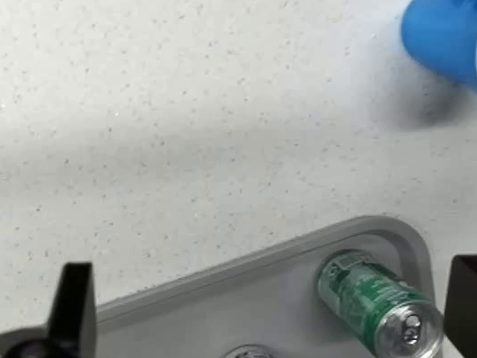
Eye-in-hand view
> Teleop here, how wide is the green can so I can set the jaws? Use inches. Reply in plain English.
In reality, the green can is 2.1 inches wide.
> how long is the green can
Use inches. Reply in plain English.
Along its longest axis, the green can measures 4.3 inches.
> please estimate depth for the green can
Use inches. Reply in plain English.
Seen from the camera, the green can lies at a depth of 18.8 inches.
